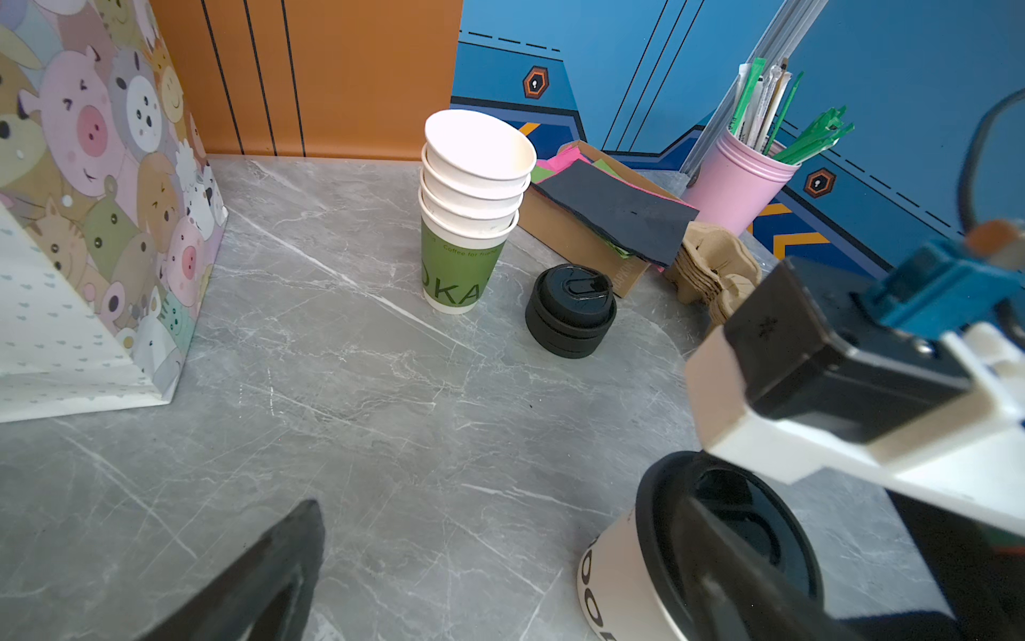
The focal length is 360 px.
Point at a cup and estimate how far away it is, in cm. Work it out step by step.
Position in the image: (742, 179)
Endpoints: (701, 164), (767, 204)
Size in the image = sqrt((767 - 701)^2 + (204 - 164)^2) = 77 px
True size ≈ 10.4 cm
Depth = focal length * true size / size in the image = 360 * 10.4 / 77 = 48.6 cm
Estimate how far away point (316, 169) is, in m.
0.469
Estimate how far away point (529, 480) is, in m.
0.292
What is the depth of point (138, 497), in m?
0.224
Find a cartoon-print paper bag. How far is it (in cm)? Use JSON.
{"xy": [112, 208], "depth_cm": 19.9}
